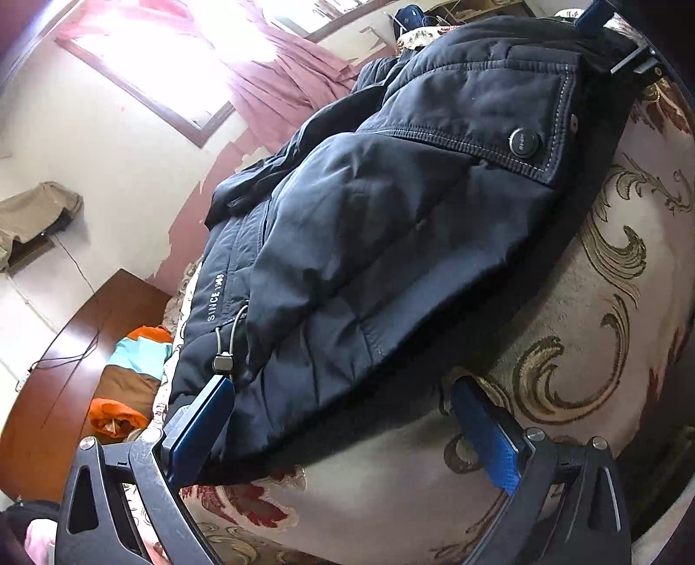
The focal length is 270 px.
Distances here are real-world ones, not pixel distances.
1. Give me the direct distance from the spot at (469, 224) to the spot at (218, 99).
1630 mm
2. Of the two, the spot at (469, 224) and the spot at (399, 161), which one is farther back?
the spot at (399, 161)
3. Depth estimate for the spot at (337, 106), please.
275 mm
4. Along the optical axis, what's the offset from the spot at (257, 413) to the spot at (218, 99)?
936 mm
